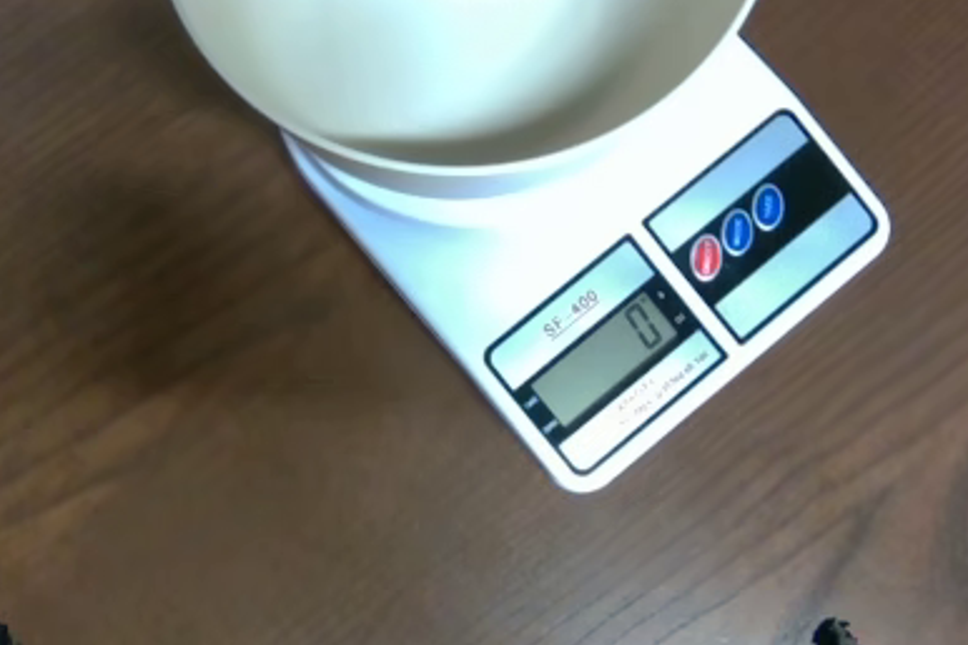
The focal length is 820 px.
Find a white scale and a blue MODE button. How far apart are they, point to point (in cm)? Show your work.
White scale: pixel (605, 287), depth ≈ 28.6 cm
Blue MODE button: pixel (766, 199), depth ≈ 28.9 cm
Difference in the image plane ≈ 6.6 cm
Depth difference = 28.9 - 28.6 = 0.3 cm
Straight-line distance = √(difference in the image plane² + depth difference²) = √(6.6² + 0.3²) = 6.6 cm
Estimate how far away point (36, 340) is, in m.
0.312
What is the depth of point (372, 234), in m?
0.290
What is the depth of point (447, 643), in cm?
29.1
